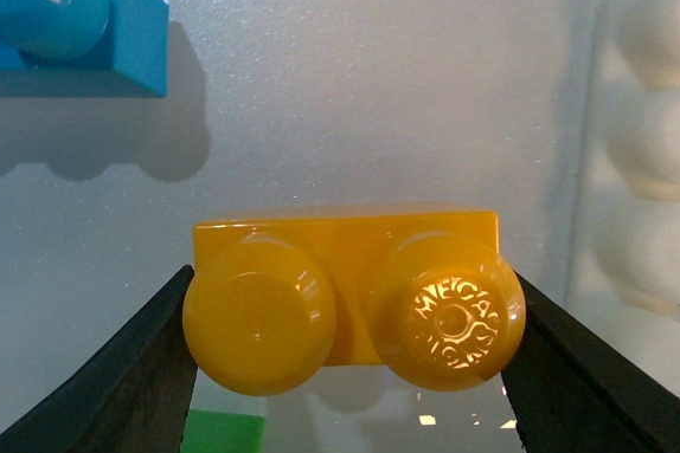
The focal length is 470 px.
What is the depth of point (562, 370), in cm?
7.5
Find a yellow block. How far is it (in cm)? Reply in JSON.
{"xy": [406, 289], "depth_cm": 7.7}
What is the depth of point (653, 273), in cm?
12.6
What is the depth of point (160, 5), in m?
0.144
